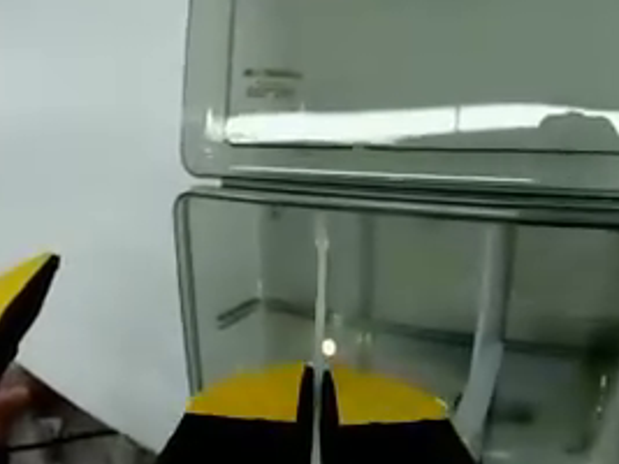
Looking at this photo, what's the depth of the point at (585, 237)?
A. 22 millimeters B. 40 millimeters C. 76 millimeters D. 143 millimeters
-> D. 143 millimeters
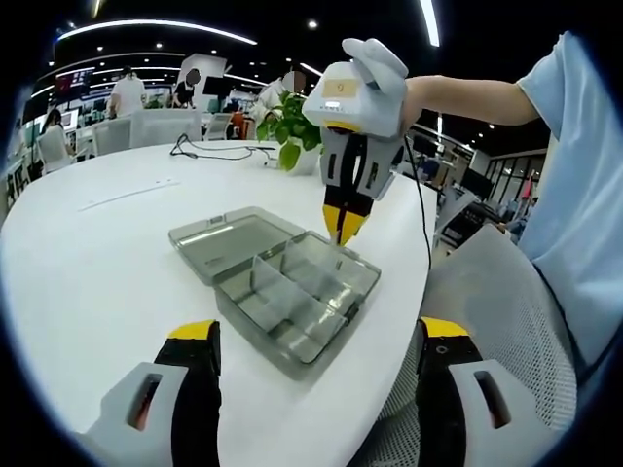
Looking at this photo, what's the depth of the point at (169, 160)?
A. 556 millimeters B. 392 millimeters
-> A. 556 millimeters
